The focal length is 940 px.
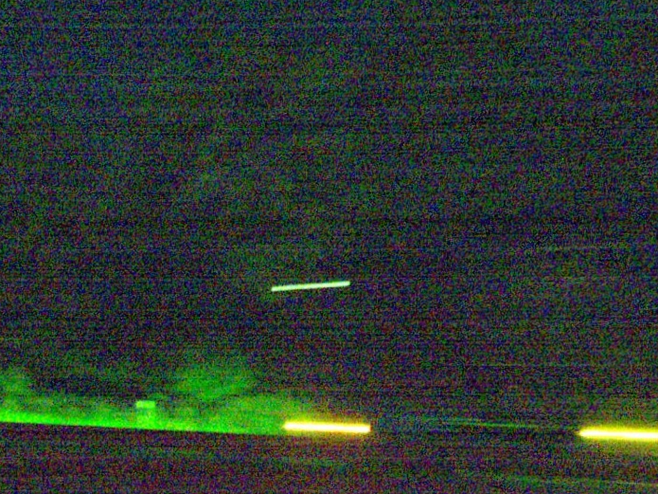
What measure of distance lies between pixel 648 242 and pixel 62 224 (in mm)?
45327

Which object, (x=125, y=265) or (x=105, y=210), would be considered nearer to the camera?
(x=105, y=210)

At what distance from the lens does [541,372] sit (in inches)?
563

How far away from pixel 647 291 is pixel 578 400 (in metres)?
1.73

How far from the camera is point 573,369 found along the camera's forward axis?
46.1 ft

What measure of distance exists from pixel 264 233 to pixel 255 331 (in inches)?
598

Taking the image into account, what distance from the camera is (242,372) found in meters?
34.4

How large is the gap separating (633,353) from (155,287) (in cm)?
4504

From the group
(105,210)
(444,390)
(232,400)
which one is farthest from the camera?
(105,210)

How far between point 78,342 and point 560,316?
1564 inches

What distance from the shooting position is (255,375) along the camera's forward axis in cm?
3451

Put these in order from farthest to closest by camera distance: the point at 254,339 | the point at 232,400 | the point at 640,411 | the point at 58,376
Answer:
the point at 254,339 → the point at 58,376 → the point at 232,400 → the point at 640,411

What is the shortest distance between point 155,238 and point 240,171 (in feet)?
46.8

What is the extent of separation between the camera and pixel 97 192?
2227 inches

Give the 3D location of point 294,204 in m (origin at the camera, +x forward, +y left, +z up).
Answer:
(39.01, 1.51, 1.65)

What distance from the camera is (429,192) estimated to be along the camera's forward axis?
4271 centimetres

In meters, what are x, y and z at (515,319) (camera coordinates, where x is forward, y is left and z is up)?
(16.04, -2.96, -1.17)

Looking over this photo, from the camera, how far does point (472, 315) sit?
49.1ft

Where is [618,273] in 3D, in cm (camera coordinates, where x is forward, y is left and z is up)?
(1389, -391, -39)

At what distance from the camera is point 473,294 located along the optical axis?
1504cm

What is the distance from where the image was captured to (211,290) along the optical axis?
46398mm

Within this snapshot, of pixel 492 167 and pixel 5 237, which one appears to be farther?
pixel 5 237

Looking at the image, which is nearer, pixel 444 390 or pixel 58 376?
pixel 444 390
